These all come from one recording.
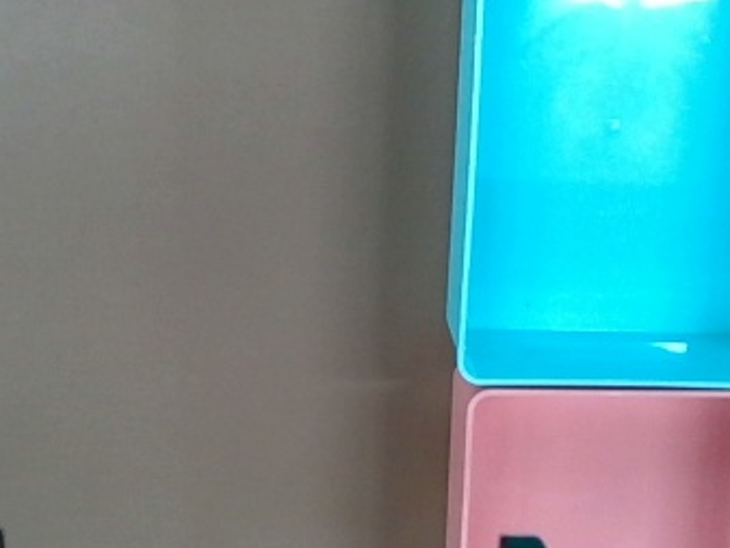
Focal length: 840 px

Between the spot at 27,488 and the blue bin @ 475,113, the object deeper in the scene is the spot at 27,488.
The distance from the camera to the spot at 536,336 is 610 mm.
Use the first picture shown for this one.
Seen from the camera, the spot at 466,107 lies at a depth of 527 mm.
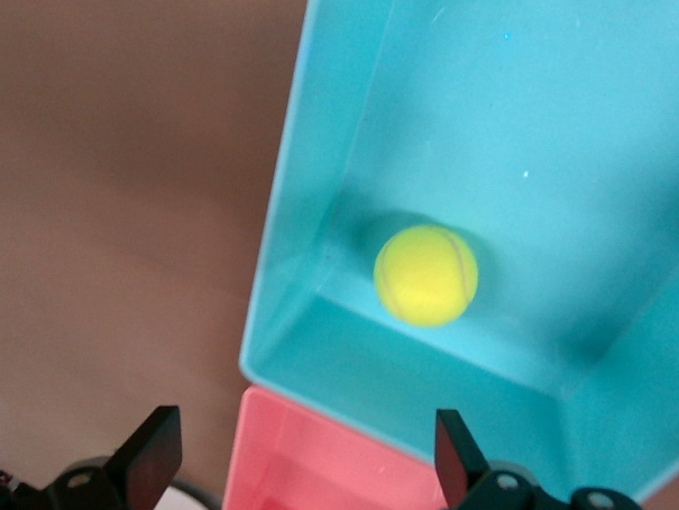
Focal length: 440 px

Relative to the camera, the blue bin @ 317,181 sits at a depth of 263 mm.
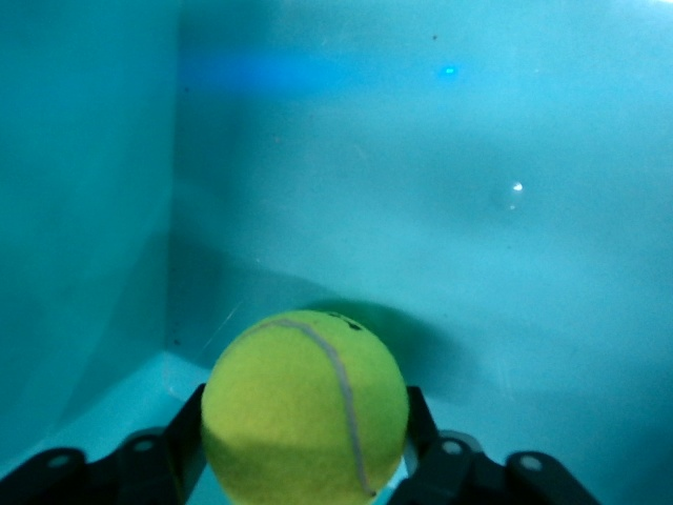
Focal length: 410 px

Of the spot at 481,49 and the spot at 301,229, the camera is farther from the spot at 301,229.
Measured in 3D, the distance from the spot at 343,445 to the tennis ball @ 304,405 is 15 mm.
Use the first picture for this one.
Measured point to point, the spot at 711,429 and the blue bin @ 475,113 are 320 mm apart.
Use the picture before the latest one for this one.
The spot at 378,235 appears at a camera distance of 320 mm.
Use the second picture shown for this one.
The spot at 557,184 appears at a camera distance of 266 mm.
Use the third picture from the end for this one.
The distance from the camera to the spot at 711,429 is 645 mm.
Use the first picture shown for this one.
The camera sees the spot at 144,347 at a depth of 604 mm.
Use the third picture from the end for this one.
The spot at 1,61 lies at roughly 562 mm from the camera.
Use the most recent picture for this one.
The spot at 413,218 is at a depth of 129 mm.
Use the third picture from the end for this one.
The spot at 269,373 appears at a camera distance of 615 mm.
